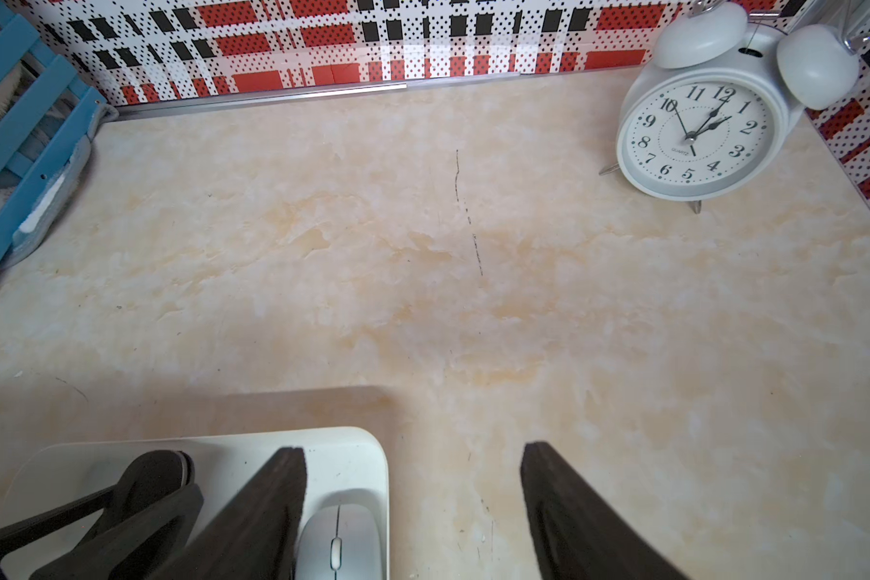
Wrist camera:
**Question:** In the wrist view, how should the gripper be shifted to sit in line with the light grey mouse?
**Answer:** Left: 4.5 cm, down: 14.5 cm.

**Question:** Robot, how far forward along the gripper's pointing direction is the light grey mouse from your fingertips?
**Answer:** Approx. 5.8 cm.

